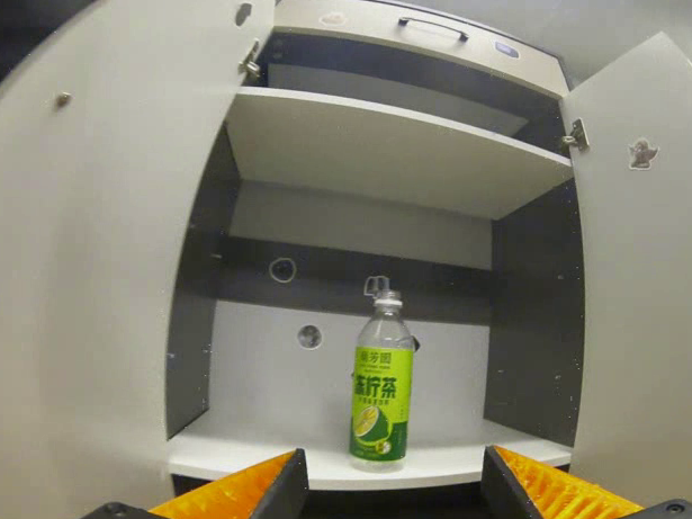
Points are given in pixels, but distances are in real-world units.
Measure the spot at (486, 388) to the spot at (659, 329), straight line. Round it.
Answer: approx 16 in
Tell me the distance from the viewpoint to the spot at (486, 388). Round it.
Answer: Looks like 23 in.
How far from the camera would you say the spot at (556, 403) is? Round it.
Answer: Around 16 in.
Depth reading at the spot at (368, 440)? Round it.
Answer: It's 12 in away.
Looking at this photo, is the spot at (334, 431) or the spot at (153, 87) farther from where the picture was taken?
Answer: The spot at (334, 431).
How far is the spot at (257, 212) from the spot at (334, 431)? Round it.
Answer: That's roughly 16 in.
